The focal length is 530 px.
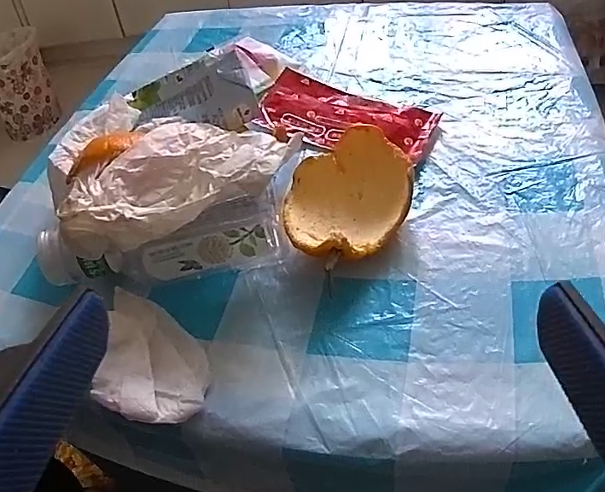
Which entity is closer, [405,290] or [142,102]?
[405,290]

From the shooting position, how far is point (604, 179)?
32.4 centimetres

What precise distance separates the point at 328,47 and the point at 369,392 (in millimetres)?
371

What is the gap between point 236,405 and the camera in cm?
26.8

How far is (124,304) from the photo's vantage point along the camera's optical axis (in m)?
0.320

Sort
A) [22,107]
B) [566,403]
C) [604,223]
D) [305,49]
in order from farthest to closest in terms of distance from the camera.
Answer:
[22,107] > [305,49] > [604,223] > [566,403]

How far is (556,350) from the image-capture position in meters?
0.103

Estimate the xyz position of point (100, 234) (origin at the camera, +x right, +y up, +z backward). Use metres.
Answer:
(-0.109, 0.003, -0.269)

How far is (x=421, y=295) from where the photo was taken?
0.297m

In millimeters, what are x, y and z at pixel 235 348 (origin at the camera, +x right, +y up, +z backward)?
(-38, -59, -294)

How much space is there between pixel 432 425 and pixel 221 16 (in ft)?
1.755

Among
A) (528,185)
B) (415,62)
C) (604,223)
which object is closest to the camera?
(604,223)

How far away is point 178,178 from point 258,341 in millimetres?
103

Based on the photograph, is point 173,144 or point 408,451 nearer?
point 408,451

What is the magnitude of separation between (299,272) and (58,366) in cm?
23.5

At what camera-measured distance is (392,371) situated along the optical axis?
0.879ft

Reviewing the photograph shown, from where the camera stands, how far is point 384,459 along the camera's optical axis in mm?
237

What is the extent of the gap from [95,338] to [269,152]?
195mm

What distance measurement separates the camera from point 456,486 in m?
0.236

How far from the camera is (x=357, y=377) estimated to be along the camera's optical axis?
0.269 m

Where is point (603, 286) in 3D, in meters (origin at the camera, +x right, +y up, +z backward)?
(0.173, -0.030, -0.269)

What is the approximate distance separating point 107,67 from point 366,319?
1461 millimetres

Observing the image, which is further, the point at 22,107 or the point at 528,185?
the point at 22,107
